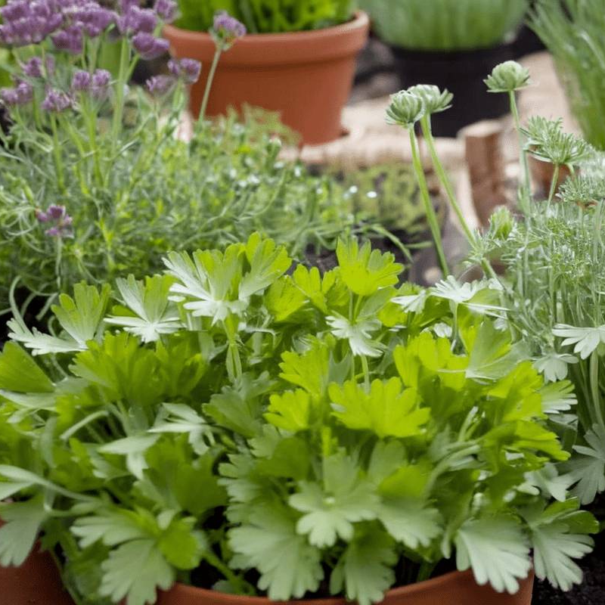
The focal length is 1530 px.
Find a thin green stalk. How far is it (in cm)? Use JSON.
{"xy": [427, 203], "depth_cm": 97.1}
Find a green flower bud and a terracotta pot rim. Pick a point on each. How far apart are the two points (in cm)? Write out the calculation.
Green flower bud: at (553, 142), depth: about 92.5 cm
Terracotta pot rim: at (288, 40), depth: about 172.3 cm
Offset in the image plane: about 31.0 cm
Depth offset = 172.3 - 92.5 = 79.8 cm
Straight-line distance = sqrt(offset in the image plane^2 + depth offset^2) = sqrt(31.0^2 + 79.8^2) = 85.6 cm
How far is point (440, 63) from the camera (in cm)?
241.1
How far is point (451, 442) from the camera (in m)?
0.839
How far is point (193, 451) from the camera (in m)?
0.839
